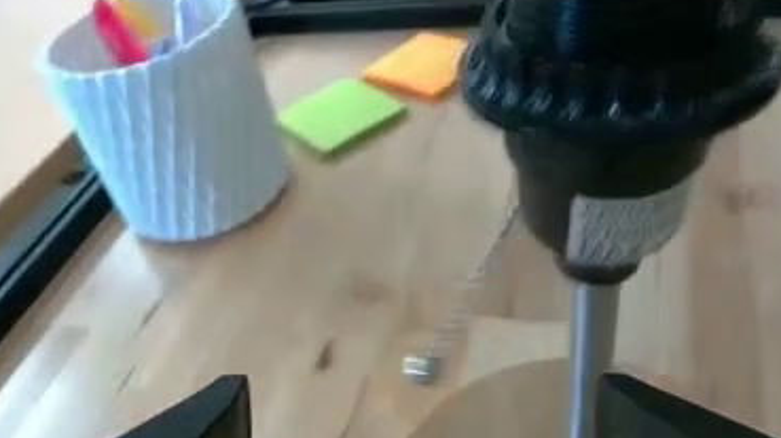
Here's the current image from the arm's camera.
In the image from the wrist camera, what shift lines the gripper up on the socket located at (621, 94)? No need to be exact. Answer in a sentence.
Answer:
Getting the TCP in line with the socket located at (621, 94) takes 3 cm to the right and 5 cm up.
